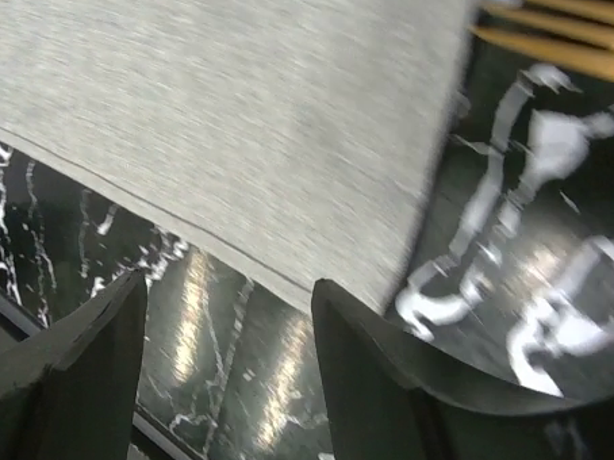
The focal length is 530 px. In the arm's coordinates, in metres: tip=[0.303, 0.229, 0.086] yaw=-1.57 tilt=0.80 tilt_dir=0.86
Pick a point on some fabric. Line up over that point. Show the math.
Fabric: pixel (229, 57)
Where the gripper would land: (346, 209)
Error right in the image ~ -0.054 m
Error up in the image ~ 0.054 m
Image right, in the arm's axes = (cos(yaw), sin(yaw)) = (cos(-1.57), sin(-1.57)) = (0.001, -1.000)
Image up, in the arm's axes = (-sin(yaw), cos(yaw)) = (1.000, 0.001)
Move = error right * image right + error up * image up = -0.054 * (0.001, -1.000) + 0.054 * (1.000, 0.001) = (0.054, 0.054) m
New position = tip + move = (0.303, 0.229) + (0.054, 0.054) = (0.357, 0.283) m
Distance to move = sqrt(0.054**2 + 0.054**2) = 0.076 m
Lined up before the move (within 0.02 m)? 0.076 >= 0.02, so no
